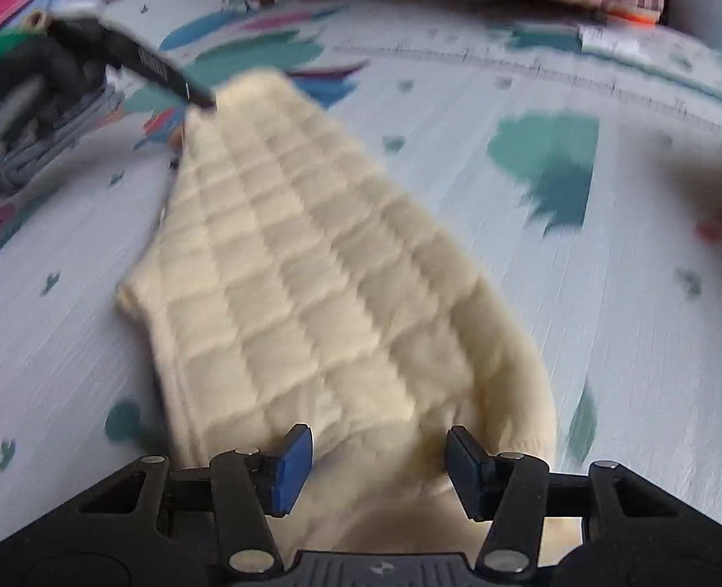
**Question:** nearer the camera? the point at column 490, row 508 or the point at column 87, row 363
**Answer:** the point at column 490, row 508

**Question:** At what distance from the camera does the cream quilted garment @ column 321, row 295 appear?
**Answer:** 19.6 centimeters

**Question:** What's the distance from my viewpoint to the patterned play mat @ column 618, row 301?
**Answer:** 22.4 centimeters

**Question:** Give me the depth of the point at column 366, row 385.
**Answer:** 16.0 centimeters

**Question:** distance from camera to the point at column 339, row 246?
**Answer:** 21.7 centimeters

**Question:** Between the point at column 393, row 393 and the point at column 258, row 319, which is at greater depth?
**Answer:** the point at column 258, row 319

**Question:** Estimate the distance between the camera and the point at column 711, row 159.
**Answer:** 32.2 centimeters

